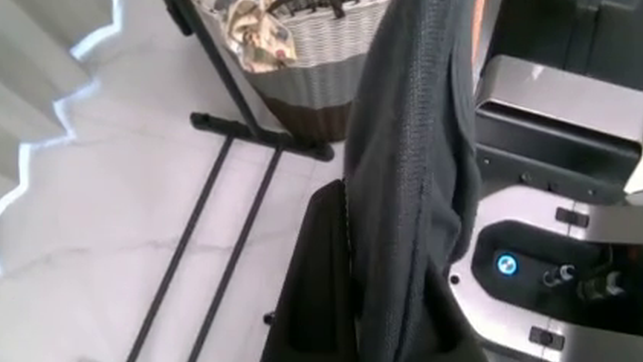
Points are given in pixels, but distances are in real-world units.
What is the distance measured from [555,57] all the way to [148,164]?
1.146 m

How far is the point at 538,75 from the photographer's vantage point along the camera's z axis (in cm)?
42.8

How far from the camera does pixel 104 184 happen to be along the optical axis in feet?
4.457

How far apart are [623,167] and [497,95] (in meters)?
0.120

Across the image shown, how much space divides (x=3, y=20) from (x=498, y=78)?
4.109ft

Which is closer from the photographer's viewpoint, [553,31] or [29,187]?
[553,31]

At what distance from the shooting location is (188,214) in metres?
1.282

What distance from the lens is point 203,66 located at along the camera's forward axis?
57.53 inches

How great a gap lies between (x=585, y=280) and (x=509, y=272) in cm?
5.7

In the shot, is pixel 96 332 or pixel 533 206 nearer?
pixel 533 206

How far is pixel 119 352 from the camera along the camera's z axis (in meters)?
1.165

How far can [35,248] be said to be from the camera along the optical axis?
4.300ft

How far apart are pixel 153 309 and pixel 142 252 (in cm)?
15.5

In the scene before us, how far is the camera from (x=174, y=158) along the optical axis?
135.6 centimetres

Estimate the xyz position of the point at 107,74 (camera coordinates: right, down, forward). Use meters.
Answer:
(-0.646, -0.321, 1.503)

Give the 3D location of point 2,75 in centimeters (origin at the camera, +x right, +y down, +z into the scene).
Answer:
(-79.9, -26.3, 123.4)

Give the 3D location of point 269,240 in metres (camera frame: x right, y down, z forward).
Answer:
(-0.128, 0.149, 1.221)

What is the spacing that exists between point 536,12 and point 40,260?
1313mm

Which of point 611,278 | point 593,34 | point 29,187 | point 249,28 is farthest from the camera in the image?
point 29,187

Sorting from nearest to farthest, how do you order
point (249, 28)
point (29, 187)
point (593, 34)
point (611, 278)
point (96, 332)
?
point (611, 278), point (593, 34), point (249, 28), point (96, 332), point (29, 187)

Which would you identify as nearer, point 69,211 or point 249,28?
point 249,28

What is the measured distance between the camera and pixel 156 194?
132.2cm

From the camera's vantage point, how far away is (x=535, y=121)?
1.384ft
